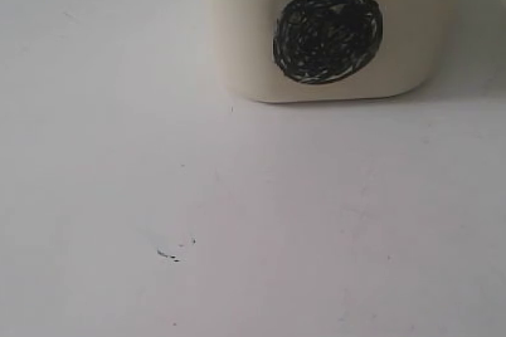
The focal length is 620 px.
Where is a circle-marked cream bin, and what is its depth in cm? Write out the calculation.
Location: (334, 33)
Endpoints: (212, 32), (444, 32)
Span in the image = 444 - 212 = 232 px
Physical span ≈ 15.1 cm
Depth = focal length * physical span / span in the image = 620 * 15.1 / 232 = 40.4 cm
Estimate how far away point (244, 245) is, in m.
0.328
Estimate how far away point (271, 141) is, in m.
0.398
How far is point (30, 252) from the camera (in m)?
0.330
